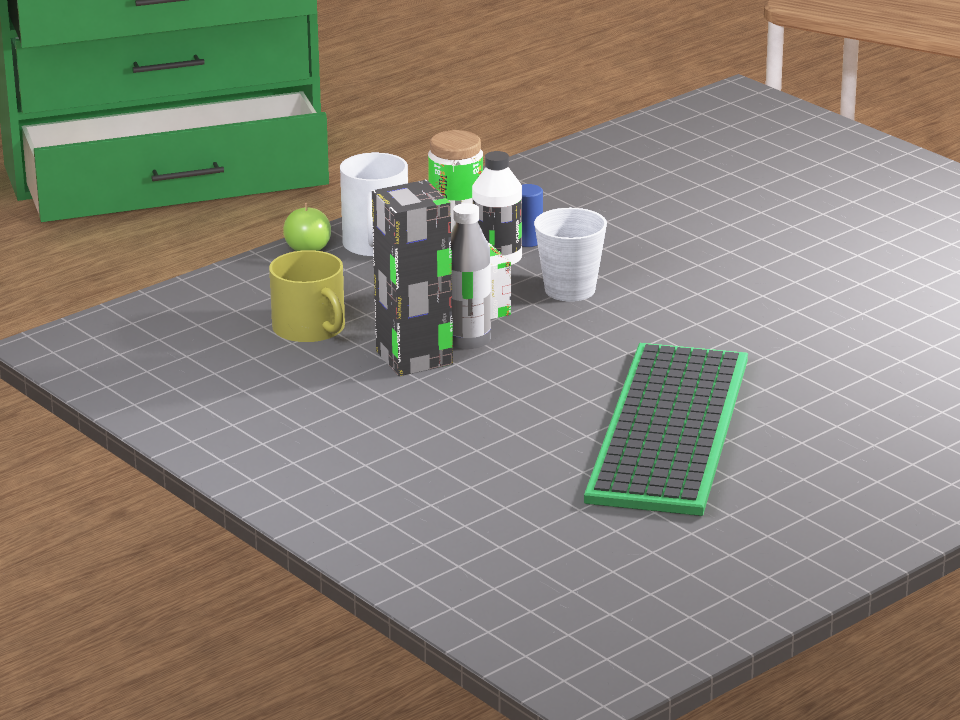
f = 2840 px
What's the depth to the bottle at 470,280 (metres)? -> 3.35
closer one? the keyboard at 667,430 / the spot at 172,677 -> keyboard at 667,430
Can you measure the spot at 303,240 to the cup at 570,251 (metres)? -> 0.36
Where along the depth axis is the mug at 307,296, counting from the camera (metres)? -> 3.38
